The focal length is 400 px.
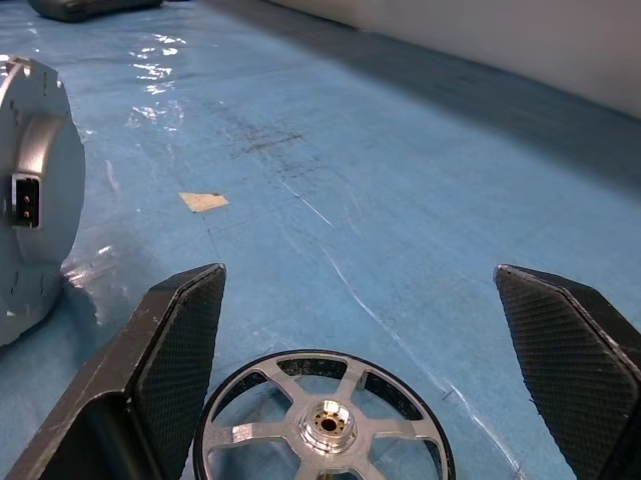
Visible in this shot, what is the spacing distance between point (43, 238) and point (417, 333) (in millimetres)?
165

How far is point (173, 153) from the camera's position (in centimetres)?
31.4

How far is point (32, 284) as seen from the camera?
159 mm

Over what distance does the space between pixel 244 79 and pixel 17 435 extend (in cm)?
40.9

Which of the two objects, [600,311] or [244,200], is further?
[244,200]

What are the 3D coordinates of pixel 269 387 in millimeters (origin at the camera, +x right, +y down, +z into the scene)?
(-20, 61, 167)

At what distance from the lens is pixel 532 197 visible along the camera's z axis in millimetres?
302

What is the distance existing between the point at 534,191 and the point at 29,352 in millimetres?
340

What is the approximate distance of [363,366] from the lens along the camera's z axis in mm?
161

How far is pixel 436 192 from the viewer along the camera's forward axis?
0.967 feet

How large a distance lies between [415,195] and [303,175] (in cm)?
8.4

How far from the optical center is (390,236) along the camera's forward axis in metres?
0.251

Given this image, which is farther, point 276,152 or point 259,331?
point 276,152

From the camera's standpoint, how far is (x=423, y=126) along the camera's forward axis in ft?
1.278

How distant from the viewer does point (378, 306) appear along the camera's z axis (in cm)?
20.7

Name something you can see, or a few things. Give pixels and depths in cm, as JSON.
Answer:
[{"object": "spoked rotor", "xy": [327, 425], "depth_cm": 13.3}]

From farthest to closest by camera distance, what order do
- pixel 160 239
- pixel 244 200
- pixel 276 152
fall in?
pixel 276 152
pixel 244 200
pixel 160 239

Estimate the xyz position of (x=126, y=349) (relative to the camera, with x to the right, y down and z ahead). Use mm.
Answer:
(-31, 17, 64)
